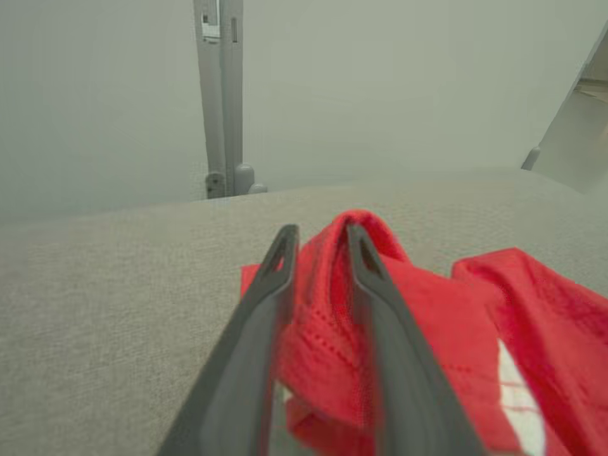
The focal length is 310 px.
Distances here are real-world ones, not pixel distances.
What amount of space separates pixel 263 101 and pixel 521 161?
892mm

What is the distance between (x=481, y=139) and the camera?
84.5cm

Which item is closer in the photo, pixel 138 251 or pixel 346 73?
pixel 138 251

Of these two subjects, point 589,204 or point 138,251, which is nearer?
point 138,251

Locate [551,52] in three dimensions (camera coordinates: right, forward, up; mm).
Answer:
(641, 742, 453)

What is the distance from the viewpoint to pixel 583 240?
35.0 centimetres

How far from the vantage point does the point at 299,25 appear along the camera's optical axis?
50.1 cm

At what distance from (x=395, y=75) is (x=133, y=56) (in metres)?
0.48

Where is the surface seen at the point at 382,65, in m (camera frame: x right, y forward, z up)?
(0.157, 0.601, 0.326)

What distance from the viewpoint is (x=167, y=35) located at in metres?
0.44

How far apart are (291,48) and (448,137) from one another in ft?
1.59

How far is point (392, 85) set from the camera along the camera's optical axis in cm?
63.8

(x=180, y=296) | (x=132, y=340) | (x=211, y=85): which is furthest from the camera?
(x=211, y=85)

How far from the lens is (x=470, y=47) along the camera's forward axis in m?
0.65

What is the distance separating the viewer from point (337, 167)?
720 mm

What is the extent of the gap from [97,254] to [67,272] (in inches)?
0.92

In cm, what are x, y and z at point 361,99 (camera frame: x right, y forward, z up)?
(12.1, 63.3, 26.8)

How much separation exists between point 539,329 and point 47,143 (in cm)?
63.6

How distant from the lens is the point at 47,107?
44.0 centimetres

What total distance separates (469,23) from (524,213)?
47.7cm

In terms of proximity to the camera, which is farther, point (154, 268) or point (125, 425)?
point (154, 268)

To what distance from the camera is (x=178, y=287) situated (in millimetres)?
220

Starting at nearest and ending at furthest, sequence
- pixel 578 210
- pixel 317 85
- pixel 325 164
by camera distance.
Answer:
pixel 578 210
pixel 317 85
pixel 325 164
